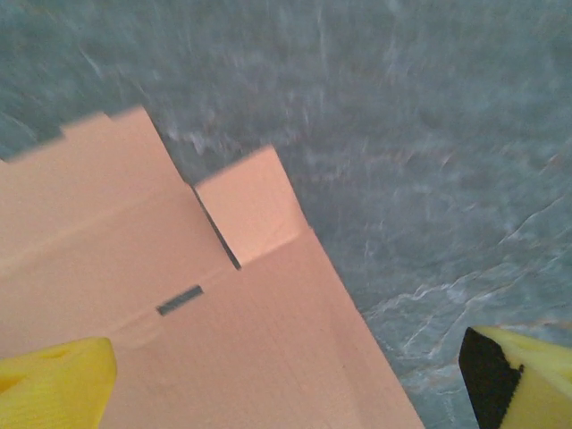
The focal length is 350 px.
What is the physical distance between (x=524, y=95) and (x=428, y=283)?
4.99 inches

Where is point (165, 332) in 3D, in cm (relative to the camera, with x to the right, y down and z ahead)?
(-5.0, 5.0, 15.0)

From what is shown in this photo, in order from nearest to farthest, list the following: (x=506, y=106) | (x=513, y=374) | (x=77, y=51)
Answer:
(x=513, y=374), (x=77, y=51), (x=506, y=106)

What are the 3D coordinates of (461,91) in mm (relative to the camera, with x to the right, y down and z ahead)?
(101, -69, 195)

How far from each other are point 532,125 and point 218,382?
0.705 ft

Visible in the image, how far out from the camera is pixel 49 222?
0.494ft

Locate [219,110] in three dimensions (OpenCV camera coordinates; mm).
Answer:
(-30, -51, 171)

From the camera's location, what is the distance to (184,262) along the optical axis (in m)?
0.16

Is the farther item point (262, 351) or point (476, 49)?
point (476, 49)

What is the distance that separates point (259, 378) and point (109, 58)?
0.540ft

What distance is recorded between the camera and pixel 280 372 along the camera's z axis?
0.506 feet

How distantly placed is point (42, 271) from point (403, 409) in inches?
6.70

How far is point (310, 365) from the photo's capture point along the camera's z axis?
6.17 inches

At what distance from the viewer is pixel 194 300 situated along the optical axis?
0.15 metres

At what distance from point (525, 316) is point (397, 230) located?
80 mm

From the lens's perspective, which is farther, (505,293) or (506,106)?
(506,106)

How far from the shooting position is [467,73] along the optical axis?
19.8 centimetres

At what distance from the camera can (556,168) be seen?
195 mm

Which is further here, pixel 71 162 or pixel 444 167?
pixel 444 167

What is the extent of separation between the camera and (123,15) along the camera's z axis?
17.3 cm

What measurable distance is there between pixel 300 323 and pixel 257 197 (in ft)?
0.20

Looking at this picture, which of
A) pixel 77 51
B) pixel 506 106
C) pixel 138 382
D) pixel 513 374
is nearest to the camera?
pixel 513 374

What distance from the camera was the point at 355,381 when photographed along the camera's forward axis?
6.23 inches
